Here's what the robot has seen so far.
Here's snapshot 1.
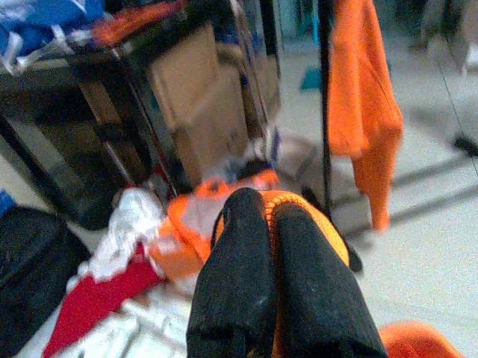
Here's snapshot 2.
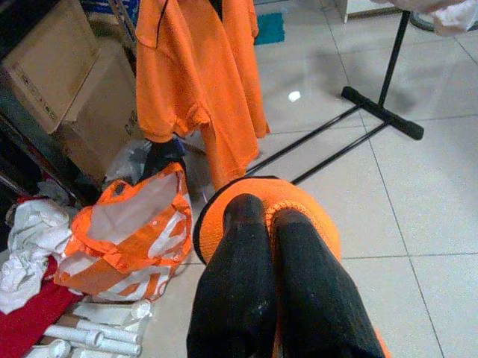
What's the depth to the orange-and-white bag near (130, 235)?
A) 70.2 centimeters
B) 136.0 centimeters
A
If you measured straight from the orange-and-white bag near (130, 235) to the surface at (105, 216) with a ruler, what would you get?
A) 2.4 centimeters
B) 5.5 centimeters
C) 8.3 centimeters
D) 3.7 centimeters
C
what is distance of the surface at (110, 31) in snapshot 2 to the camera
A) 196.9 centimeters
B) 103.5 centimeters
B
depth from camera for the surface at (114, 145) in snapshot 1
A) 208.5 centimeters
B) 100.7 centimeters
B
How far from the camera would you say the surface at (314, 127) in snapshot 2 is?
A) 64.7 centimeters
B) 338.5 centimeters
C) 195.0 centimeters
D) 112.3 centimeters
D
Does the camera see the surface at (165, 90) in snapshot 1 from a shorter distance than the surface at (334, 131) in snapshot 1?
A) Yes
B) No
B
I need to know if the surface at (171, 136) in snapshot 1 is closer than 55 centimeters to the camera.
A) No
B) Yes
A
